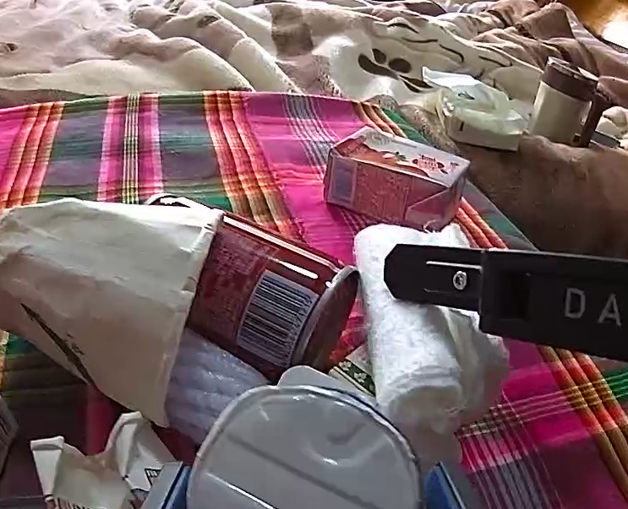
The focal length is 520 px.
The image puts the spot at (x=186, y=88) at a depth of 58.8 cm.
Measured in 3D, the distance from the spot at (x=263, y=289) to the spot at (x=186, y=88) is 48.7 cm.
From the lens, the spot at (x=541, y=224) is about 60.0 cm away.
The spot at (x=572, y=182) sits 61.8 cm from the camera.
The depth of the spot at (x=263, y=289) is 17.0 cm.
From where the picture was taken, the spot at (x=300, y=73) is about 67.6 cm away.
